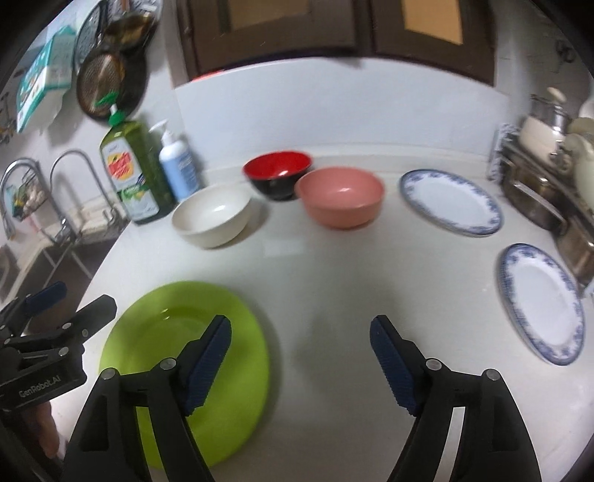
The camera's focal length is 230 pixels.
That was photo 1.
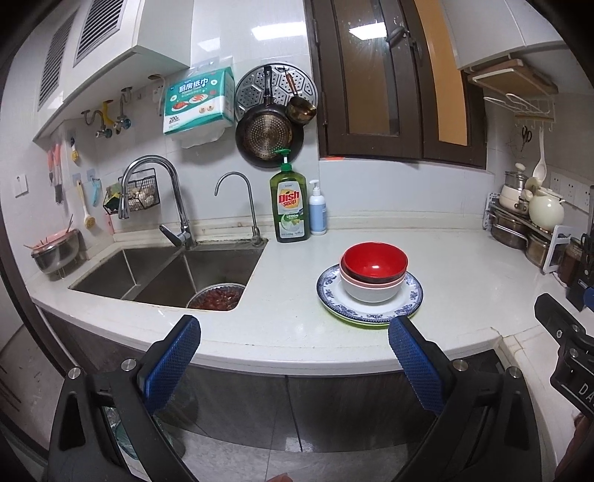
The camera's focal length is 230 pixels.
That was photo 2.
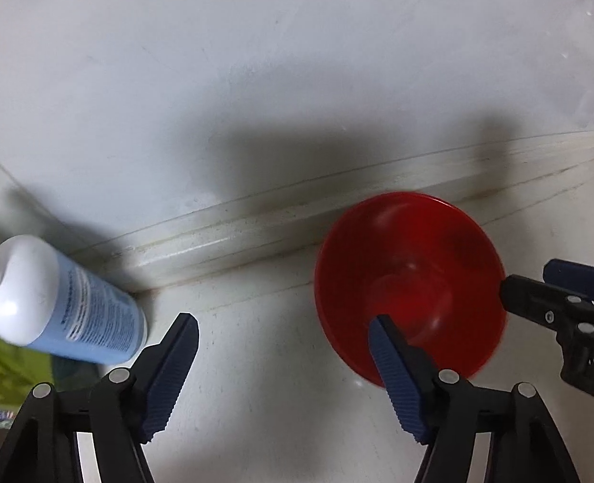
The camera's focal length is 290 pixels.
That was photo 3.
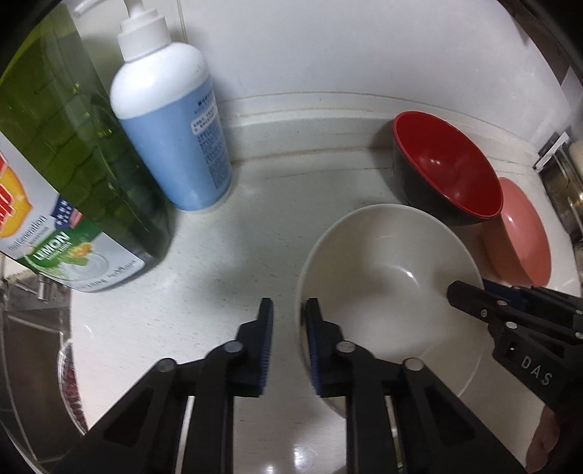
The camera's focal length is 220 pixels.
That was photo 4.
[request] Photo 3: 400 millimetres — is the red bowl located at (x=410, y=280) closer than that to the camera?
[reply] yes
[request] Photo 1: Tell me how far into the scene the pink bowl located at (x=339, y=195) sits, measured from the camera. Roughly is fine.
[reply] 356 millimetres
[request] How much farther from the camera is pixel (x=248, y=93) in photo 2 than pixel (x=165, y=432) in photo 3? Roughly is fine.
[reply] 454 millimetres
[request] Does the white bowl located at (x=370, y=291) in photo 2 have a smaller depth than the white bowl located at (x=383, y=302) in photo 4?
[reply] no
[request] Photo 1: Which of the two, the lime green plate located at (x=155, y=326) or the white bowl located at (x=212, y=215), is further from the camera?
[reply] the white bowl
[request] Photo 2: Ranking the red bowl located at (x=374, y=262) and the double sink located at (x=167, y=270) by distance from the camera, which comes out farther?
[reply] the double sink
